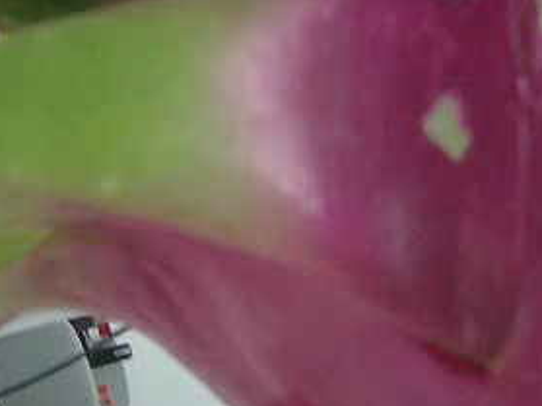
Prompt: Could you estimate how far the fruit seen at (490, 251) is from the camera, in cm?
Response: 8.1 centimetres

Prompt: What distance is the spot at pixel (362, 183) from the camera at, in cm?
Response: 8.0 centimetres

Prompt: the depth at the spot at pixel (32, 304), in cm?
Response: 10.7 centimetres

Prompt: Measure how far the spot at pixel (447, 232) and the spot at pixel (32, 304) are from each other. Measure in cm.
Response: 5.2 centimetres

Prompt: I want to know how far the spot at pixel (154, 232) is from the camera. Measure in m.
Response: 0.092 metres

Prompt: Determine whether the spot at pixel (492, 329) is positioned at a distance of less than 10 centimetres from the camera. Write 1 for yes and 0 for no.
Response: 1

